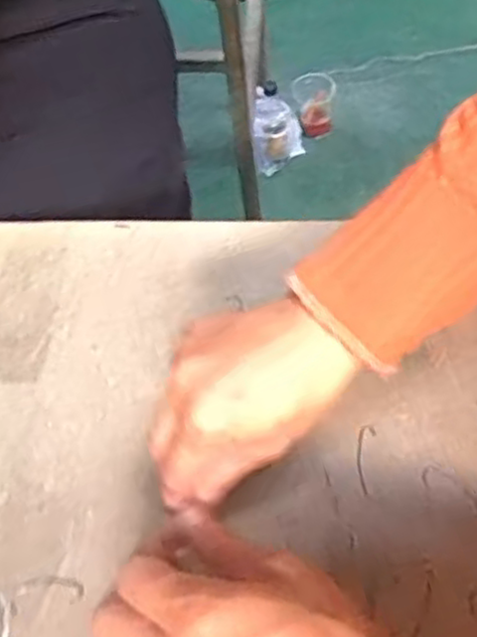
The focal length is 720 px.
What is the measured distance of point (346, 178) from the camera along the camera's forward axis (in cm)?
161.2

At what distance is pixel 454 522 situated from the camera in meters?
0.41

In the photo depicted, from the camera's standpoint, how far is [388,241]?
12.64 inches

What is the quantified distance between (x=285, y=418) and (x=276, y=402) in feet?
0.04

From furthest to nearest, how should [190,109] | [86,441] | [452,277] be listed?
[190,109] > [86,441] > [452,277]

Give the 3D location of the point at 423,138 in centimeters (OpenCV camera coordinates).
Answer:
(44.8, -43.4, 167.0)

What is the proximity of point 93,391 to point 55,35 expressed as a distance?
0.937ft

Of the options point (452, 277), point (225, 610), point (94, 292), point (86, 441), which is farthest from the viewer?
point (94, 292)

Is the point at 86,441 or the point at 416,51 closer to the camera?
the point at 86,441

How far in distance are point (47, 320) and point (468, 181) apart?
0.30m

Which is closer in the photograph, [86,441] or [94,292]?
[86,441]

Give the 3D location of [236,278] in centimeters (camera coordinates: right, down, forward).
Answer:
(-0.1, -2.8, 49.7)

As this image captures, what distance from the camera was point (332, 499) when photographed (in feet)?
1.39

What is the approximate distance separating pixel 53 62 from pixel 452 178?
384mm

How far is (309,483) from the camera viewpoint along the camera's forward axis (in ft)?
1.40

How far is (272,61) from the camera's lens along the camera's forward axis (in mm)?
1646

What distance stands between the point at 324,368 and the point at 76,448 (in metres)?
0.19

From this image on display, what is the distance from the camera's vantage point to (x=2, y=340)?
1.620ft

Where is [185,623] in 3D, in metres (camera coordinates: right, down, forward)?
(-0.018, 0.111, 0.297)

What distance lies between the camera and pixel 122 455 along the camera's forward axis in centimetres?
44.7

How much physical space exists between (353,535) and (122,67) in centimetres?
42.6

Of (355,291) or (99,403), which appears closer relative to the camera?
(355,291)

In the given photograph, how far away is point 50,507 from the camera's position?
440mm
